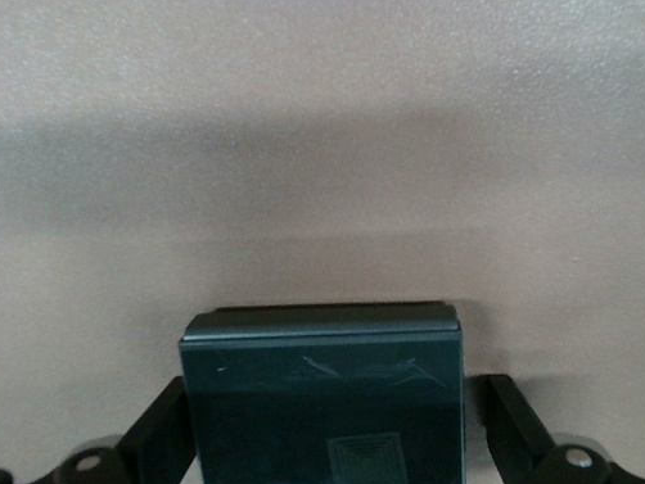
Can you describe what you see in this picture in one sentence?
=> A dark, glossy, box-like object with a few scratches sits between two black gripper fingers in front of a plain, pale greyish surface.
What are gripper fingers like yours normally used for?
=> Grasping and holding objects
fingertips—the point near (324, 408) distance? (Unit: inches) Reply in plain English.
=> Around 1.4 inches, I'd say.
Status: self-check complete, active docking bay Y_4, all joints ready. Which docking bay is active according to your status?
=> Y_4
